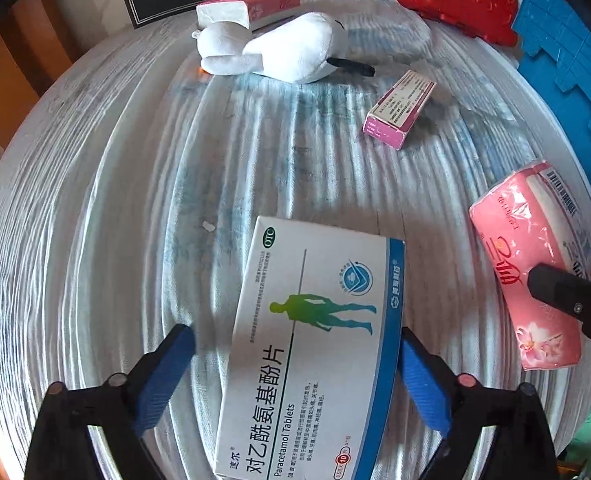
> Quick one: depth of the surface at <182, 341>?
About 9.3 centimetres
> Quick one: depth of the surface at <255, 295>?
About 9.7 centimetres
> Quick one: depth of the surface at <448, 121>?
About 17.2 centimetres
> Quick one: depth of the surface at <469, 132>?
About 17.0 centimetres
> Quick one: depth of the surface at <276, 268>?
About 10.2 centimetres
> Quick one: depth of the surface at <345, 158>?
About 14.8 centimetres
